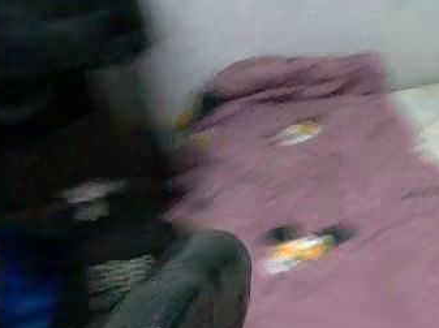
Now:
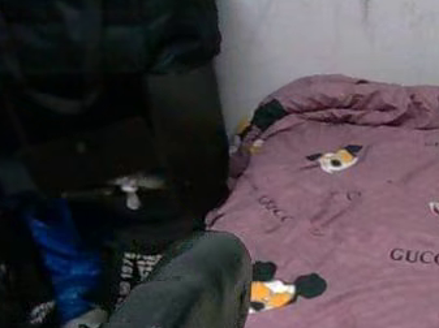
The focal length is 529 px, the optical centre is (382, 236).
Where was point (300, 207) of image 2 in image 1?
[288, 175]
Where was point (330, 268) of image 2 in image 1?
[347, 217]
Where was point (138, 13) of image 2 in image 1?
[80, 2]
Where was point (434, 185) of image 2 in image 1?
[401, 136]
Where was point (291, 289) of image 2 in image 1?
[319, 241]
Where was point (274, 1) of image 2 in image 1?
out of view
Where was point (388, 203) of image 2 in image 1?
[370, 156]
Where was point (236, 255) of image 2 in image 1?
on the gripper
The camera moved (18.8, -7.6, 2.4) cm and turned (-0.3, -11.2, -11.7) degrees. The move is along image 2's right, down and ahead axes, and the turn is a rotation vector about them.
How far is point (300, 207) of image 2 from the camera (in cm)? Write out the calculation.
Match in image 1: (288, 175)
Lens distortion: small
Corrected for the turn = (288, 175) rotated by (0.3, 11.2, 11.7) degrees = (406, 166)
Parallax in x = 406 - 300 = 106 px
Pixels from centre = 406 - 382 = 24 px
Depth = (focal length * move right - pixels from centre * move ahead) / parallax = (529 * 18.8 - 24 * 2.4) / 106 = (9945.2 - 57.6) / 106 = 9887.6 / 106 = 93.3 cm
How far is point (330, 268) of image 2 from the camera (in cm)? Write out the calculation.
Match in image 1: (347, 217)
Lens distortion: small
Corrected for the turn = (347, 217) rotated by (0.3, 11.2, 11.7) degrees = (455, 218)
Parallax in x = 455 - 330 = 125 px
Pixels from centre = 455 - 382 = 73 px
Depth = (focal length * move right - pixels from centre * move ahead) / parallax = (529 * 18.8 - 73 * 2.4) / 125 = (9945.2 - 175.2) / 125 = 9770 / 125 = 78.2 cm
